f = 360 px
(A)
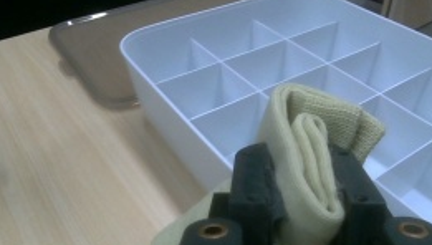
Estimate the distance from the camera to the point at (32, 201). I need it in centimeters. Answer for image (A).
30.4 centimetres.
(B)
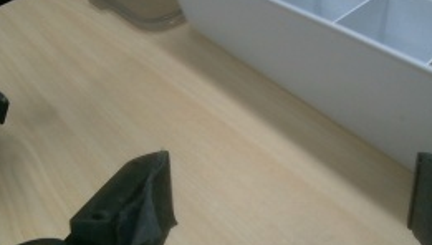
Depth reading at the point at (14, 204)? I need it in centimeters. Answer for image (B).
25.1 centimetres.
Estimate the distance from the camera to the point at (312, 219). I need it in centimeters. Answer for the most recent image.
18.9 centimetres.
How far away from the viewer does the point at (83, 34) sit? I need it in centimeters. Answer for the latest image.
39.2 centimetres.
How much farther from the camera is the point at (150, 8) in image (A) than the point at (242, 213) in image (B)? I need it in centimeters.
37.6 centimetres.
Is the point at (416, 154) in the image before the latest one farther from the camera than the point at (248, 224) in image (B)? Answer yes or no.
Yes.
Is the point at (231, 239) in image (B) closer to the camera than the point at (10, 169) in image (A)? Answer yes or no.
Yes.
